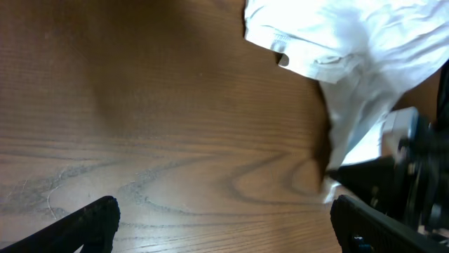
In this wrist-cam shot, should you move up or down to point straight at the white cloth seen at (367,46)? up
what sideways move puts the gripper in line with the white cloth? No need to be exact. right by 25 centimetres
What's the forward offset of the white cloth from the fingertips along the tool axis? No need to be exact. 35 centimetres
